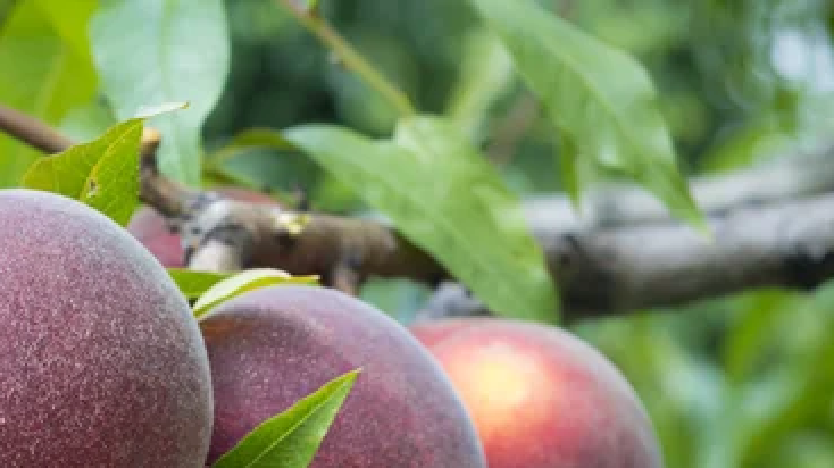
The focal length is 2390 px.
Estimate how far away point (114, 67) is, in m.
0.458
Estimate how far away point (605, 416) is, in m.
0.451
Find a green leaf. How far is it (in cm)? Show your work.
Pixel: (444, 207)
Opposite edges: (310, 126), (557, 301)
Size in pixels = √((557 − 310)² + (301 − 126)²) = 303 px
Real size ≈ 6.0 cm
Distance from the camera = focal length × real size ÷ size in pixels = 2390 × 6.0 ÷ 303 = 47.3 cm
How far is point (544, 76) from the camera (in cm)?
48.4
